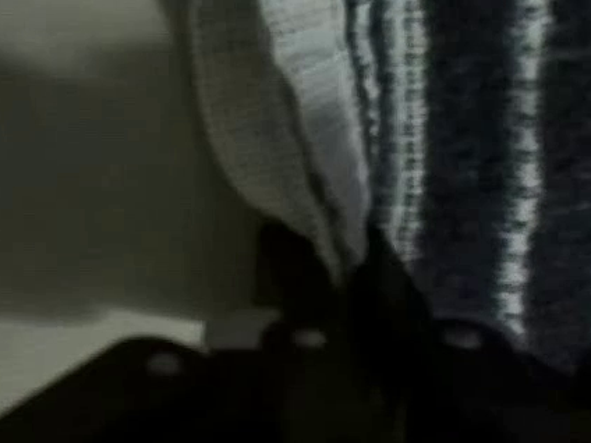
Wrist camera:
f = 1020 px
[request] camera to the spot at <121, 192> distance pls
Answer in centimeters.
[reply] Close to 16.1 cm.
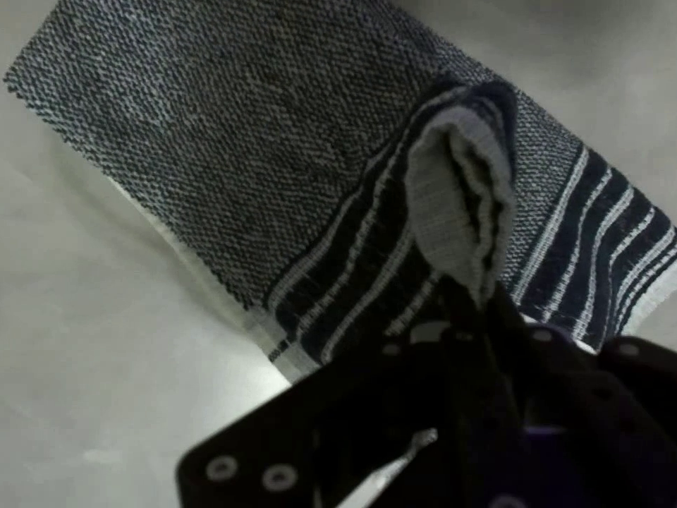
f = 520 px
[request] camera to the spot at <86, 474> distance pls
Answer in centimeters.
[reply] Close to 32.2 cm.
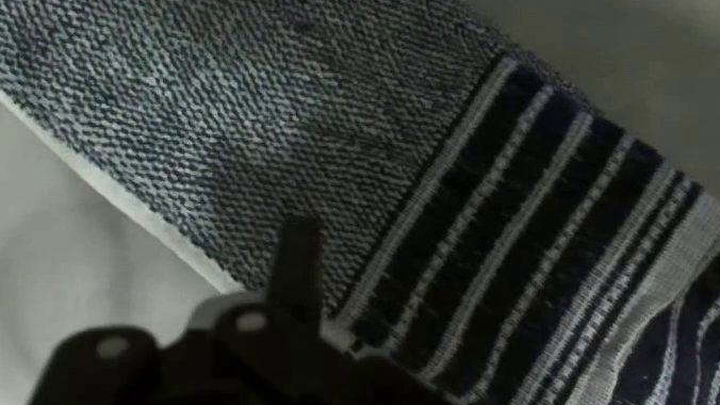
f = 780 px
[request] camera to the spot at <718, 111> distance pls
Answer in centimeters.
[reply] Close to 37.7 cm.
